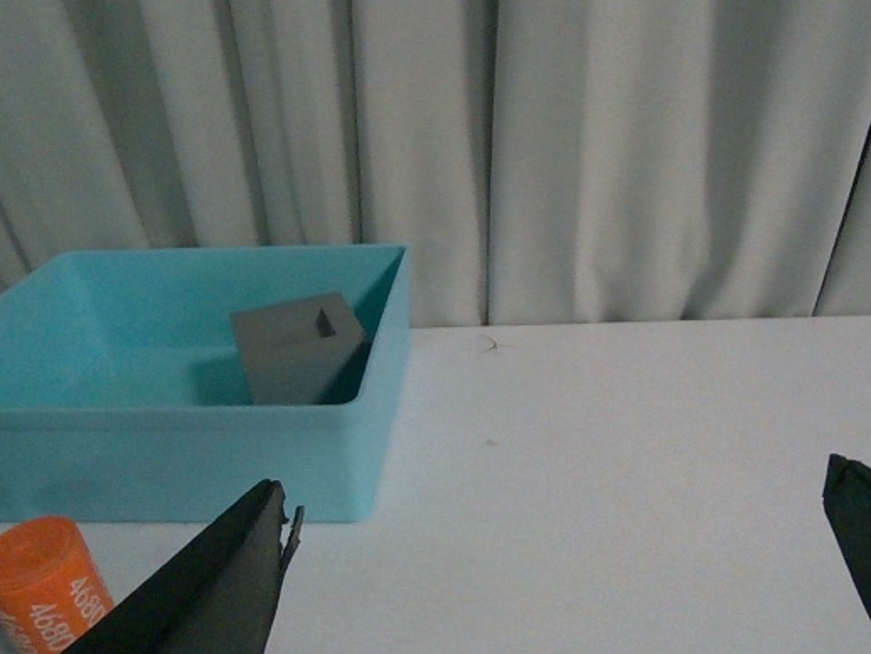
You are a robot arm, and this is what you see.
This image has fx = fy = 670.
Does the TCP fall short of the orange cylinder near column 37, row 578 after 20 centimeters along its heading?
No.
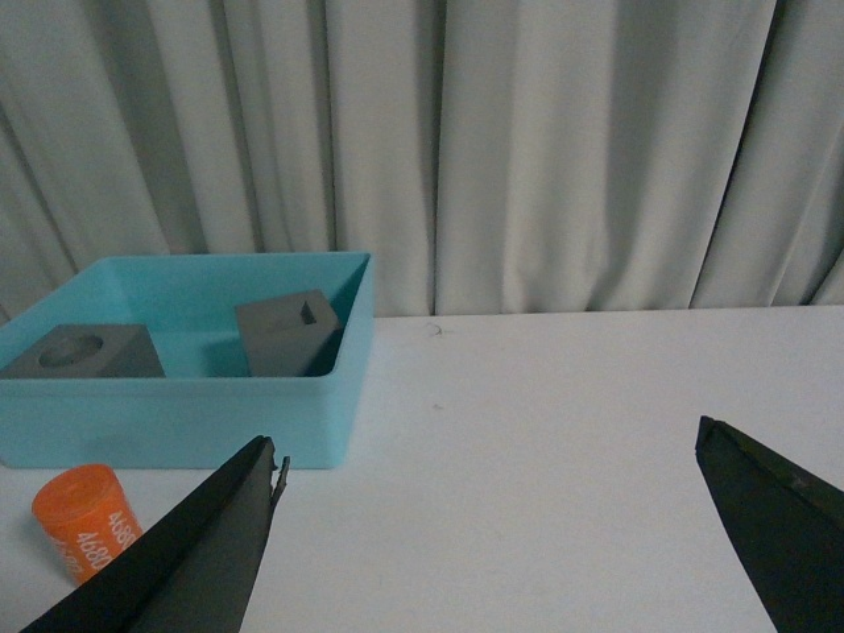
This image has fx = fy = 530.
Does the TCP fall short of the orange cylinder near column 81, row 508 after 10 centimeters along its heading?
Yes.
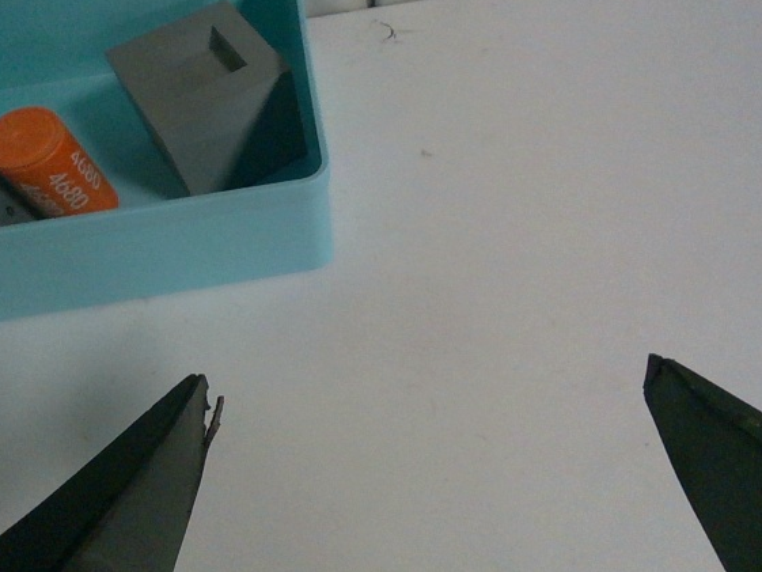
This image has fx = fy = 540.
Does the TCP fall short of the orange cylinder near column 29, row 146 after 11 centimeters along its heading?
Yes.
